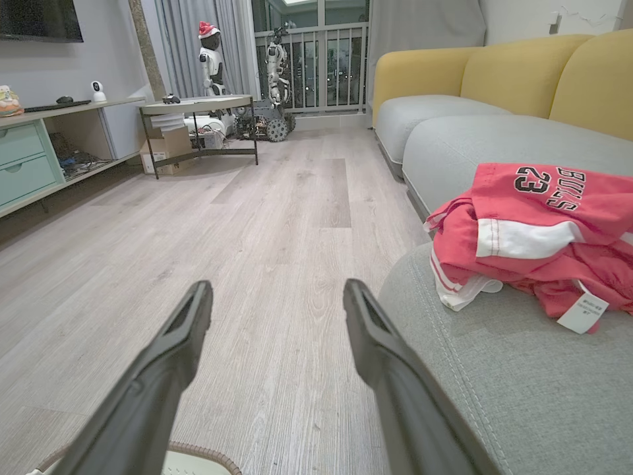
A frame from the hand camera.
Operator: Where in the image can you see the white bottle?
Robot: This image doesn't seem to have a white bottle in it.
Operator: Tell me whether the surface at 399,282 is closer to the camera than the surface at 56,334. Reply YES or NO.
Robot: YES
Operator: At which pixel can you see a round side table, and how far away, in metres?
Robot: I don't see any round side table in this image.
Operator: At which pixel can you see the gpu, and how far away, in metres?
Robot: No gpu in view, so I can't say.
